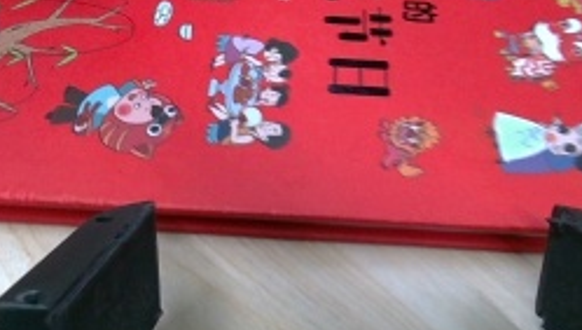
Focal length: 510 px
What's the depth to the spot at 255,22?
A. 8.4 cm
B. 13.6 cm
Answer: B.
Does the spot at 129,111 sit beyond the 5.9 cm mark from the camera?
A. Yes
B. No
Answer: A.
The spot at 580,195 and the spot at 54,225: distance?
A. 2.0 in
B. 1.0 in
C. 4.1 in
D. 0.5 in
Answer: C.
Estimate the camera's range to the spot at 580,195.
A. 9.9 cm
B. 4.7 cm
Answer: A.
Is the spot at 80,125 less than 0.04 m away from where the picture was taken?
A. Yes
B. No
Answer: B.
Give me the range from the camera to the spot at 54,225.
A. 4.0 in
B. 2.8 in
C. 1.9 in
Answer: A.
